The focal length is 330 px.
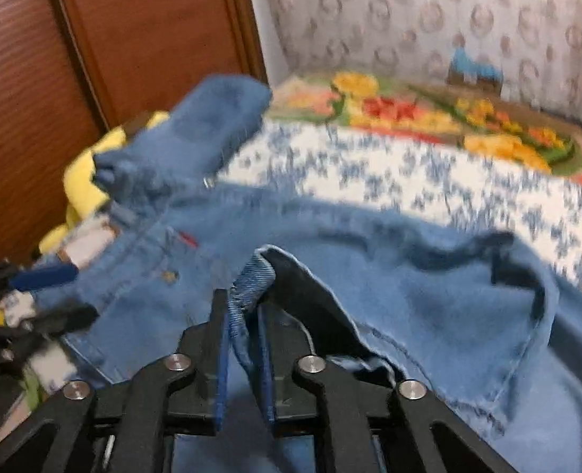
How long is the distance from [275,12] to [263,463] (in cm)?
233.8

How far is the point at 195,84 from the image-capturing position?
1.035 meters

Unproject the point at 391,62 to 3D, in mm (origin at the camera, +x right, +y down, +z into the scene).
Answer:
(665, -1052, 1768)

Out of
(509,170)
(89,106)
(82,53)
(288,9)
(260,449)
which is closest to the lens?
(260,449)

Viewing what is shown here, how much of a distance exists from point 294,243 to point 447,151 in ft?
0.846

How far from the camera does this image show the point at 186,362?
79 millimetres

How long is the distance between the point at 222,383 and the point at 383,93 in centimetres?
130.5

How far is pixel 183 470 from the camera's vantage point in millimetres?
154

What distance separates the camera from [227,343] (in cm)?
9.4

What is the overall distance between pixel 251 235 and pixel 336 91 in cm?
110.6

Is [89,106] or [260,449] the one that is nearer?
[260,449]

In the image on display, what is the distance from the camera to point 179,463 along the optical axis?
15.7 centimetres

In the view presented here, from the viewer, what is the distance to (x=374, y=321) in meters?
0.209

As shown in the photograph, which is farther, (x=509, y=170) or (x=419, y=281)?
(x=509, y=170)

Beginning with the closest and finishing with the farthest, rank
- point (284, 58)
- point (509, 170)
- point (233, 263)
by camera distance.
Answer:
point (233, 263) < point (509, 170) < point (284, 58)

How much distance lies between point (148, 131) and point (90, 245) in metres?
0.221

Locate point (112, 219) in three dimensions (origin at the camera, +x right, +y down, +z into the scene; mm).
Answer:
(-196, -17, 323)

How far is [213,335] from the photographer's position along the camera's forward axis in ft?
0.304

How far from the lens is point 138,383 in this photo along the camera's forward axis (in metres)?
0.069

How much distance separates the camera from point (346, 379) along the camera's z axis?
0.077m

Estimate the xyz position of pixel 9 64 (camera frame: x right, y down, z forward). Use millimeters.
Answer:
(-669, -417, 485)

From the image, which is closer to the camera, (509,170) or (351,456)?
(351,456)

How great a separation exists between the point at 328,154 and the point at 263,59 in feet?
6.767
